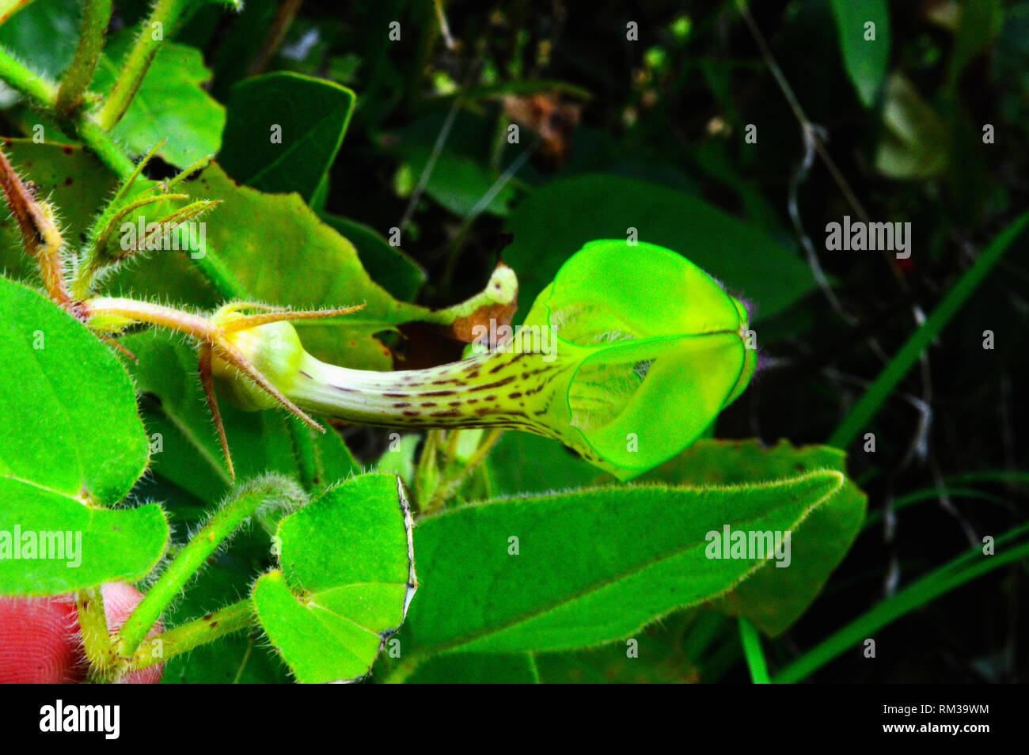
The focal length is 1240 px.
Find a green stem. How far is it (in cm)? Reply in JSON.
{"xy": [196, 558], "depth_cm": 9.0}
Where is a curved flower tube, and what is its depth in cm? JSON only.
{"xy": [555, 368], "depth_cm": 9.6}
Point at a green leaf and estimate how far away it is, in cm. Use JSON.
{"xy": [586, 561], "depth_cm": 9.7}
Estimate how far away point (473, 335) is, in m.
0.11
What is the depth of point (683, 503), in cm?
9.4
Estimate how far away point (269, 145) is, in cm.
12.3
